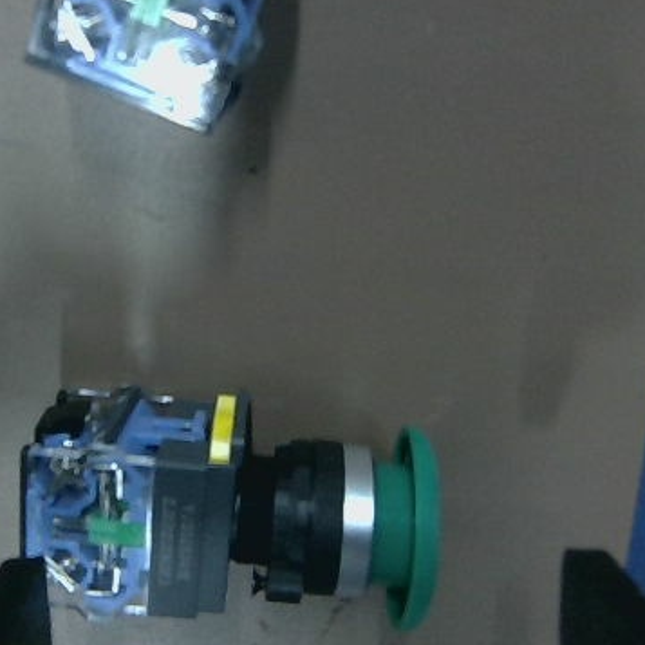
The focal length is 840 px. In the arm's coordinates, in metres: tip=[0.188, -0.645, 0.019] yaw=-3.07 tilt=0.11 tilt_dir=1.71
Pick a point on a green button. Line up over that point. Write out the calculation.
Green button: pixel (228, 514)
Going straight down, the gripper lands at: (297, 572)
Gap right in the picture ≈ -0.013 m
Gap up in the picture ≈ 0.013 m
Picture right, in the arm's axes = (cos(yaw), sin(yaw)) = (cos(-3.07), sin(-3.07)) = (-0.997, -0.072)
Picture up, in the arm's axes = (-sin(yaw), cos(yaw)) = (0.072, -0.997)
Move = gap right · picture right + gap up · picture up = -0.013 · (-0.997, -0.072) + 0.013 · (0.072, -0.997) = (0.014, -0.012) m
Goal = tip + move = (0.188, -0.645) + (0.014, -0.012) = (0.202, -0.657) m
Distance to move = √(0.014² + (-0.012)²) = 0.018 m
Already lined up (within 0.02 m)? 0.018 < 0.02, so yes
